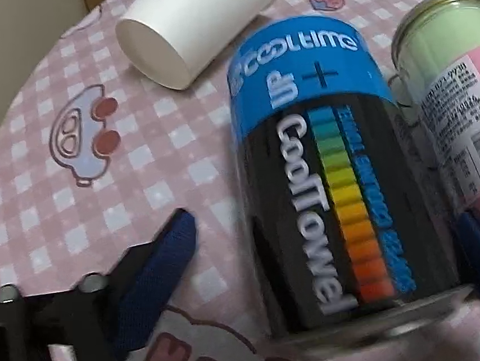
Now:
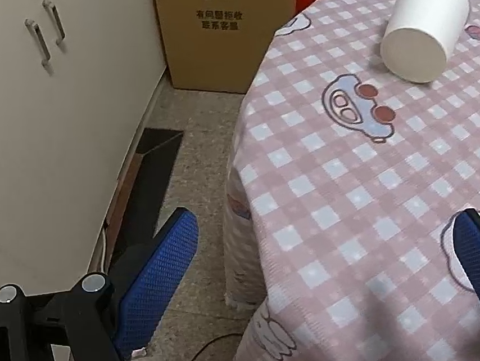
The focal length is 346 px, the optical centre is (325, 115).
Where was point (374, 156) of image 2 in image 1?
[71, 205]
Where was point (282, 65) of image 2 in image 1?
[41, 79]
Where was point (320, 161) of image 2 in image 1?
[21, 207]
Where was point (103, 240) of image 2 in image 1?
hidden
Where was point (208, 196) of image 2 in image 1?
hidden
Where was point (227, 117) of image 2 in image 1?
hidden
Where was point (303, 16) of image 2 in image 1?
[99, 8]
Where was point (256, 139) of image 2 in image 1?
out of view
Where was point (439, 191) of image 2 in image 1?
hidden
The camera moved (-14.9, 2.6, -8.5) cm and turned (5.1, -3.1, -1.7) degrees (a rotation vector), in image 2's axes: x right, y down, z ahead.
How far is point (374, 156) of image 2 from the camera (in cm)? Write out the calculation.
In image 1: (71, 205)
Lens distortion: too large to triangulate
Estimated depth ~ 21.7 cm
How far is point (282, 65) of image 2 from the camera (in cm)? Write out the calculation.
In image 1: (41, 79)
Lens distortion: too large to triangulate
Estimated depth ~ 27.2 cm
